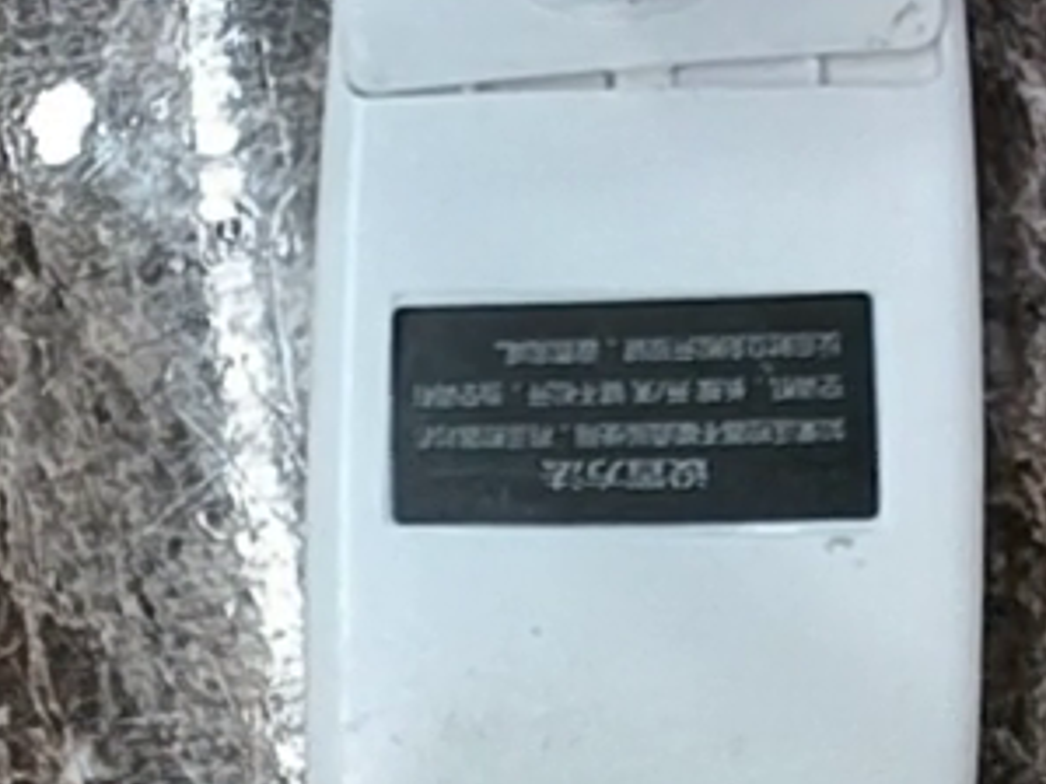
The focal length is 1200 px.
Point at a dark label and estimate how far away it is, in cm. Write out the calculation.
Pixel: (599, 407)
Endpoints: (398, 418), (874, 407)
Span in pixels = sqrt((874 - 398)**2 + (418 - 407)**2) = 476 px
True span ~ 3.6 cm
Distance from the camera = focal length * true span / span in pixels = 1200 * 3.6 / 476 = 9.1 cm
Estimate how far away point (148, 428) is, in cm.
11.3
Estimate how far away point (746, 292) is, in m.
0.089
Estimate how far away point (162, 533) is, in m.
0.111
